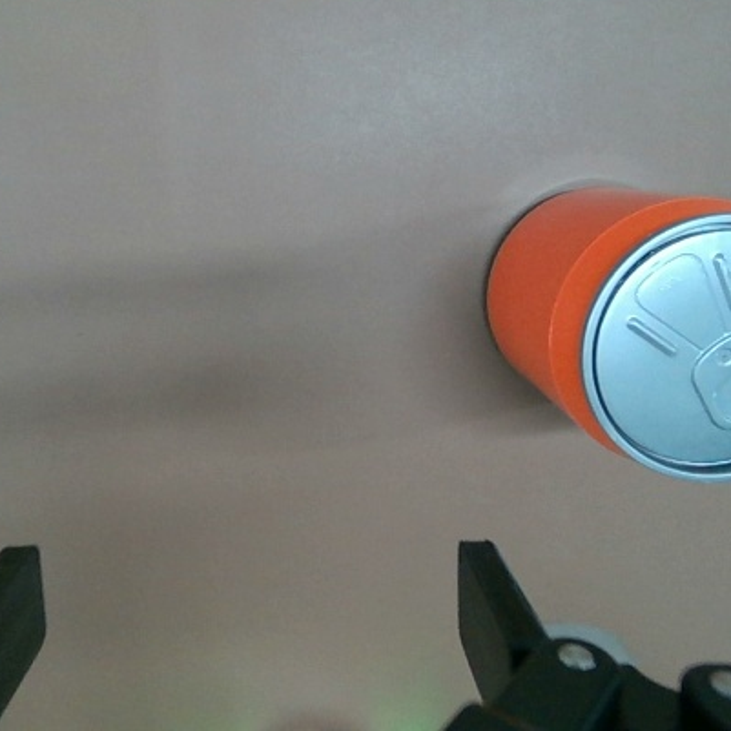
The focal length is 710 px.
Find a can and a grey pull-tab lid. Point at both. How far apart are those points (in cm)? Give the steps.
Can: pixel (688, 325), depth ≈ 41.9 cm
Grey pull-tab lid: pixel (720, 358), depth ≈ 42.2 cm
Gap in the image plane ≈ 3.0 cm
Depth gap = 42.2 - 41.9 = 0.3 cm
Total distance = √(gap in the image plane² + depth gap²) = √(3.0² + 0.3²) = 3.0 cm
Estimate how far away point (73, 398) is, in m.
0.641
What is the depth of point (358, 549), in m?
0.665
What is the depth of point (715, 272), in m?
0.412
